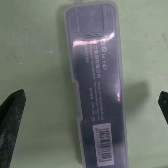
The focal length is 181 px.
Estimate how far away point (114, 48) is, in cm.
12.2
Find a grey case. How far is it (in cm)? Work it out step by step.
Pixel: (97, 92)
Edge pixels: (75, 91), (123, 87)
Size in pixels = sqrt((123 - 75)^2 + (91 - 87)^2) = 48 px
Physical size: about 3.4 cm
Distance from the camera = focal length * physical size / size in pixels = 181 * 3.4 / 48 = 12.8 cm
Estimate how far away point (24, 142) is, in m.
0.149
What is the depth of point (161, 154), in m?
0.153
